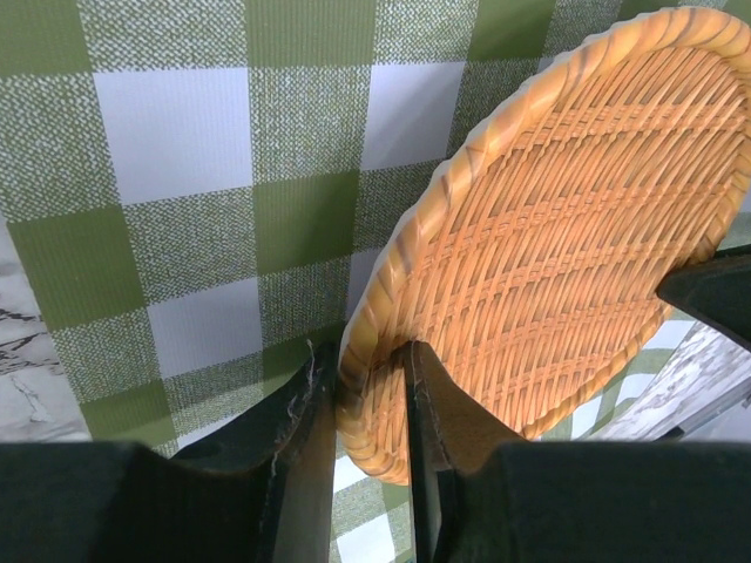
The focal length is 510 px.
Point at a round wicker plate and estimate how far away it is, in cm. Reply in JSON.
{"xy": [582, 198], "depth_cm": 15.5}
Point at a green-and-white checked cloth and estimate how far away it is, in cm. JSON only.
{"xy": [216, 135], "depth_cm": 9.7}
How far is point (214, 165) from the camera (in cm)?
10.1
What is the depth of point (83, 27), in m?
0.08
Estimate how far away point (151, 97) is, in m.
0.09
